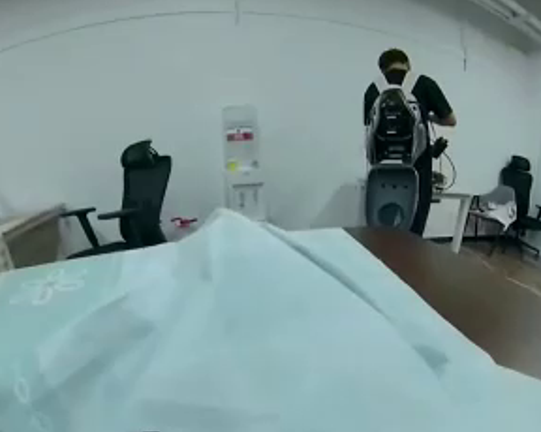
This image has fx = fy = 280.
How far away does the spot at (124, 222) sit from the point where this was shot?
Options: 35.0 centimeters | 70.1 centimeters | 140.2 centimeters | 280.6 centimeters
140.2 centimeters
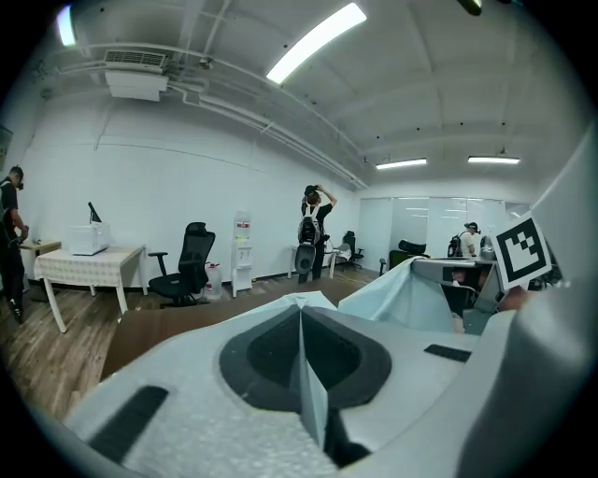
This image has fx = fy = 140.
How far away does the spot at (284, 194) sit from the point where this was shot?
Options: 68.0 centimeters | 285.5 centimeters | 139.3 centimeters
285.5 centimeters
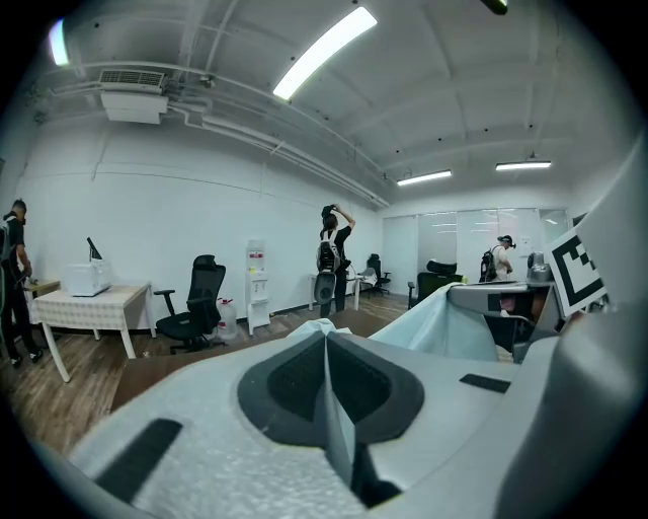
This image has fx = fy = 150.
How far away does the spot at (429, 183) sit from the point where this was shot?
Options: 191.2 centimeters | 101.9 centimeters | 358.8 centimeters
358.8 centimeters
